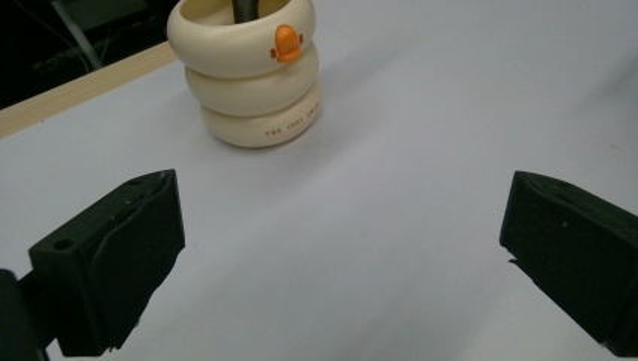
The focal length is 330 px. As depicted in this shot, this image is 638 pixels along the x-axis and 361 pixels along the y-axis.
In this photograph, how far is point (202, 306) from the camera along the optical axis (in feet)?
0.606

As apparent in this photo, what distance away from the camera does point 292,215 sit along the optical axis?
22.0 cm

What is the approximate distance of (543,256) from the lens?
77 mm

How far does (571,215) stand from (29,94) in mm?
1883

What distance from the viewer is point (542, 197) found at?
0.251 ft

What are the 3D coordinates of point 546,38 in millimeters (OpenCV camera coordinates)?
(240, -150, 342)

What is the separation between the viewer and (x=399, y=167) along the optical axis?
24.1 cm

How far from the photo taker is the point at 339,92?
30.3 centimetres

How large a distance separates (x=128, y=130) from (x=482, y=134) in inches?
11.88

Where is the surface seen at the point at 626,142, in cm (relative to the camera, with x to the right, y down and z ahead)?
(23.1, -2.9, 24.4)

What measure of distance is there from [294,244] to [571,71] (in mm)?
305

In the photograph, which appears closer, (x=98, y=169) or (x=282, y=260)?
(x=282, y=260)

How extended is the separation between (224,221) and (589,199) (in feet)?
0.636

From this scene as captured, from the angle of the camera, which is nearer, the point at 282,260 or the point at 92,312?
the point at 92,312

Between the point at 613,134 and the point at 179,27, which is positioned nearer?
the point at 179,27

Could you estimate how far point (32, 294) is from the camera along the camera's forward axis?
57mm

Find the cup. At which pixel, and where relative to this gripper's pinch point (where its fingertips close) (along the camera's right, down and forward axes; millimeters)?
(256,74), offset (-50, -77, 99)

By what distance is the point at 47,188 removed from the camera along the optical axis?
251 mm
